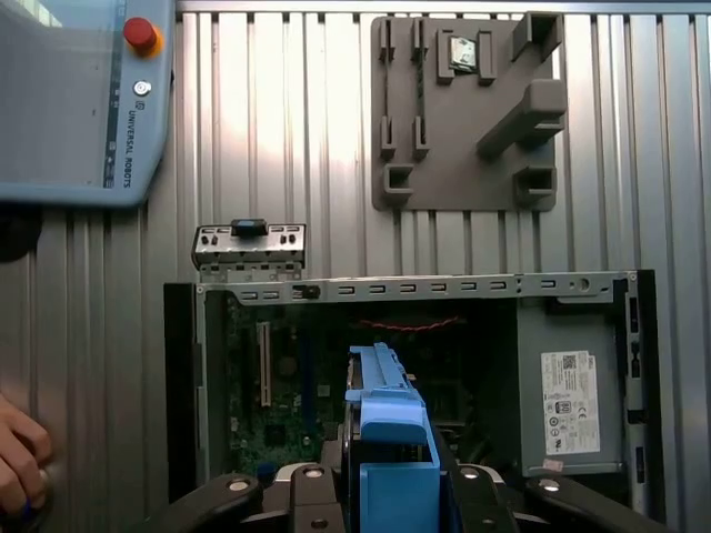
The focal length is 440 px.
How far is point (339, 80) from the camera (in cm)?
49.4
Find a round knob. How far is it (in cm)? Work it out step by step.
Location: (139, 32)
Opposite edges: (129, 44), (150, 24)
Span in pixels = sqrt((150 - 129)^2 + (44 - 24)^2) = 29 px
Physical span: about 2.9 cm
Distance from the camera = focal length * physical span / span in pixels = 440 * 2.9 / 29 = 44.0 cm
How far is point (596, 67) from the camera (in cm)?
51.0
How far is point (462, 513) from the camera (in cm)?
9.4
